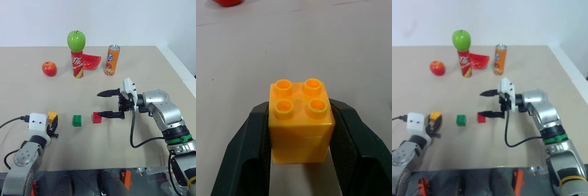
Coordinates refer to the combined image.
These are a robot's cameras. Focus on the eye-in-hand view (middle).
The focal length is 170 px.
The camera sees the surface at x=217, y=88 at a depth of 0.146m.
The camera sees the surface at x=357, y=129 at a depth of 0.067m.
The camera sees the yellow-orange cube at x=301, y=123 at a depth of 0.076m.
